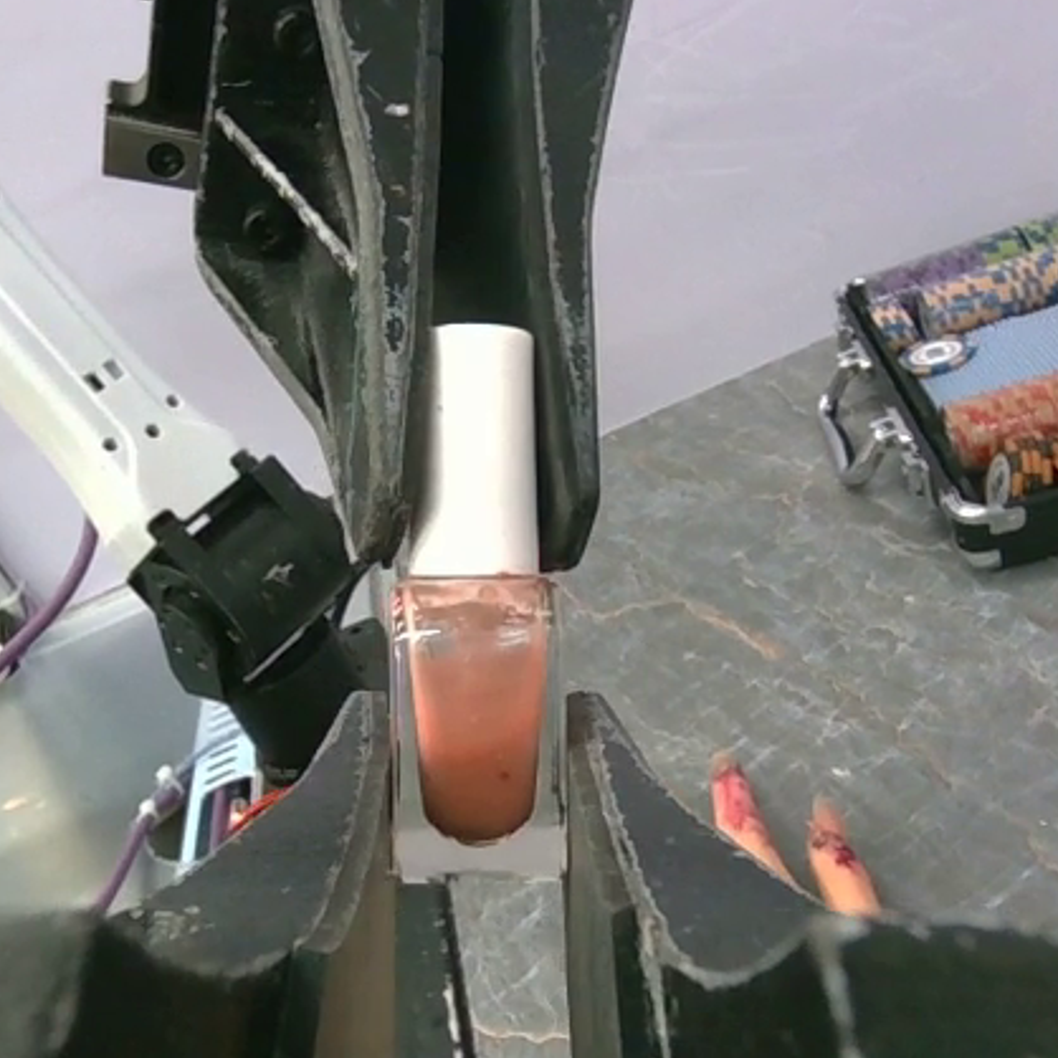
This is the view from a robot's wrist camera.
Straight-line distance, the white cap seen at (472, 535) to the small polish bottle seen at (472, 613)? 0.011 metres
